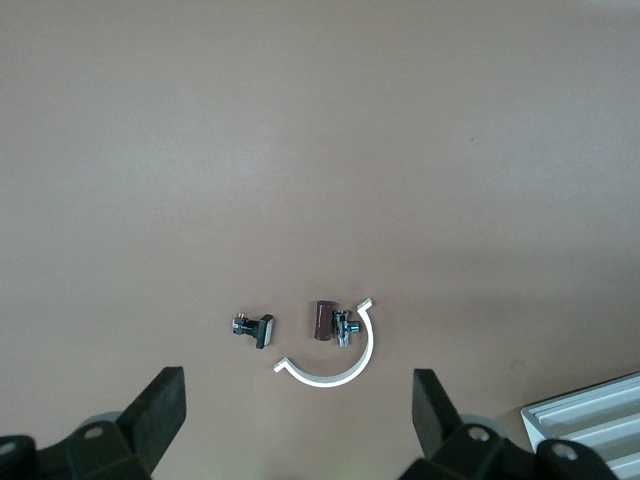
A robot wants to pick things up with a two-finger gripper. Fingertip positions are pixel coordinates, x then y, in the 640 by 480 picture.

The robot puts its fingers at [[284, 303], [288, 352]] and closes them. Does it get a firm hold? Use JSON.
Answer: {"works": false, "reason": "misses"}

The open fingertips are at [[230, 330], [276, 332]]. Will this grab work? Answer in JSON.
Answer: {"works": true}

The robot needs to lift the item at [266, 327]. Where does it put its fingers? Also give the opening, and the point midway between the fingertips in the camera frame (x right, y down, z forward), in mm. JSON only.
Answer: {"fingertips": [[255, 305], [260, 354]], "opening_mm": 85, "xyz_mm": [-109, 145, 654]}

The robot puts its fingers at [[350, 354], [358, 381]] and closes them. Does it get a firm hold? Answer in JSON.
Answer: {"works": true}

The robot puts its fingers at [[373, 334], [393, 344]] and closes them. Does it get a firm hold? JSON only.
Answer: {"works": false, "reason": "finger_hits_object"}

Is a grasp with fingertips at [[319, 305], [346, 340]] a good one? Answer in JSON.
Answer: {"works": false, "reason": "too_narrow"}

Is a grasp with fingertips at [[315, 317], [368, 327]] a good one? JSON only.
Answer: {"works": false, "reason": "blocked"}

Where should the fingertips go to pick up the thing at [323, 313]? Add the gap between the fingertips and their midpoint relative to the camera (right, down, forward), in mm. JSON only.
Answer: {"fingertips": [[327, 343], [343, 303]], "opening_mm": 75, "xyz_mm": [21, 133, 650]}

